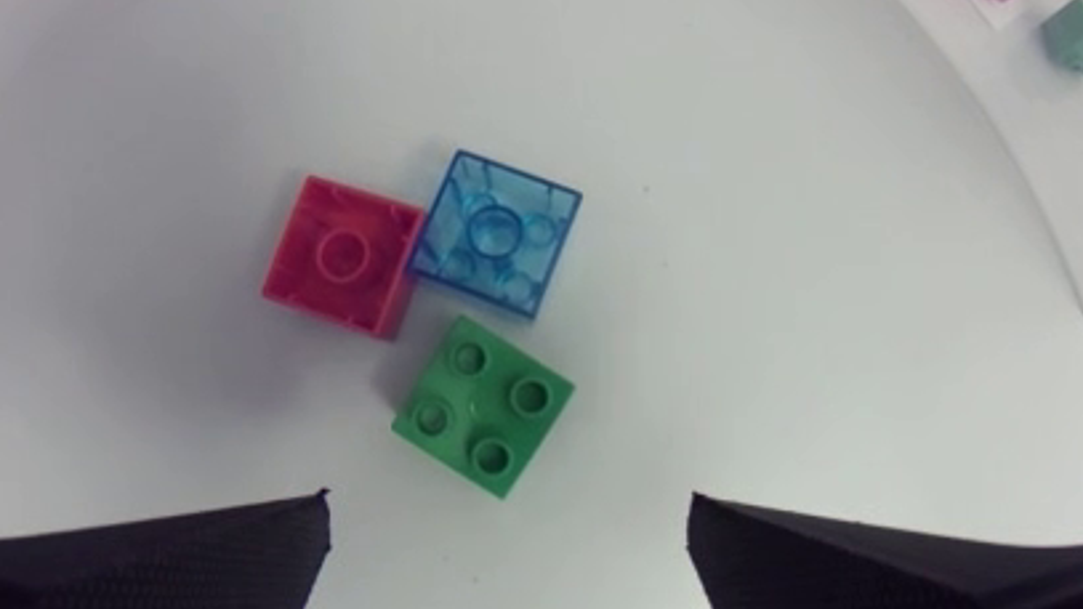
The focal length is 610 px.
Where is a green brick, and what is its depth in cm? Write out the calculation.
Pixel: (485, 405)
Edge pixels: (424, 370), (542, 444)
Span in the image = √((542 − 424)² + (444 − 370)²) = 139 px
Real span ≈ 3.1 cm
Depth = focal length × real span / span in the image = 610 × 3.1 / 139 = 13.6 cm
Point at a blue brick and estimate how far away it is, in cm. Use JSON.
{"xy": [498, 232], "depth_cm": 13.8}
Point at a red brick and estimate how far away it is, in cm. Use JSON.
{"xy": [341, 253], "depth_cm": 13.9}
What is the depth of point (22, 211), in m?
0.160
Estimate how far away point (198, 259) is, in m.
0.158
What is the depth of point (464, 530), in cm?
15.4
